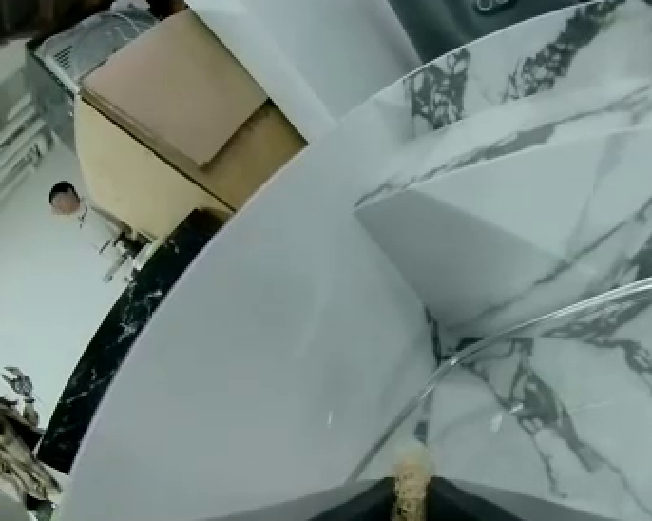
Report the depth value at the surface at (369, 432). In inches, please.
5.8 in
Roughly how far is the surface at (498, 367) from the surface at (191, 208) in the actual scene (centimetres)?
58.3 cm
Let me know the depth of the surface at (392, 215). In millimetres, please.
152 mm
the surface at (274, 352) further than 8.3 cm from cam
yes
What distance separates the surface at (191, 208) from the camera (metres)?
0.572 m
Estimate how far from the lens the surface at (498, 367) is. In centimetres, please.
15.7 cm
